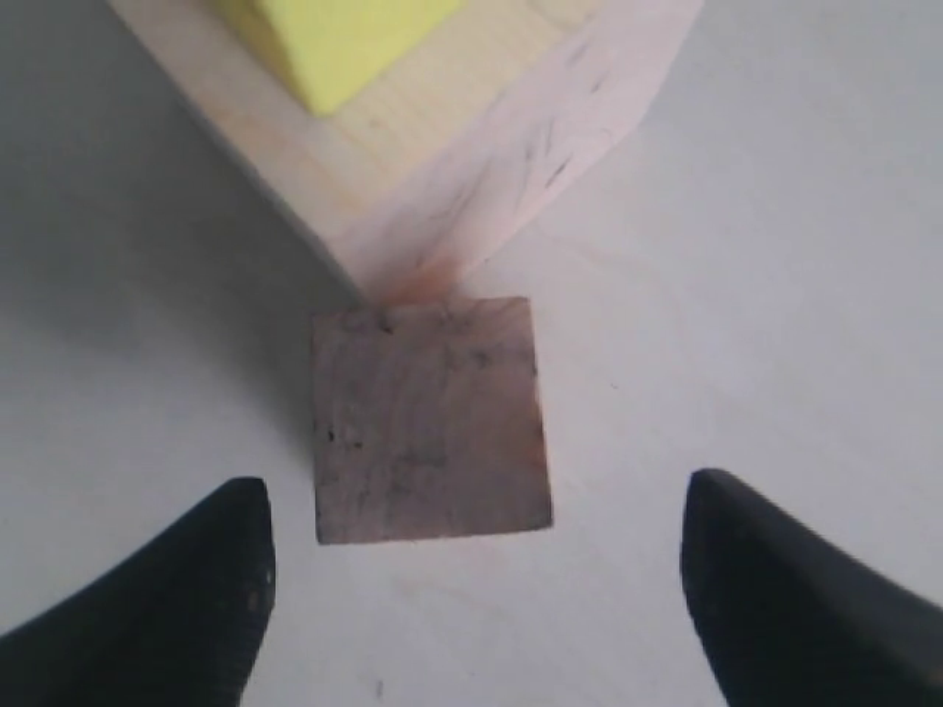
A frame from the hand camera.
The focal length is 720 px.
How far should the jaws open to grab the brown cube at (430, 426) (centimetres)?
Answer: I'd say 3.7 centimetres.
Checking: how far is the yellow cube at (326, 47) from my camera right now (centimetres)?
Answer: I'd say 7.6 centimetres.
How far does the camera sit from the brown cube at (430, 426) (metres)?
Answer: Around 0.119 metres.
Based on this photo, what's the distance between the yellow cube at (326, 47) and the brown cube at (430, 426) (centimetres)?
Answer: ~6.3 centimetres
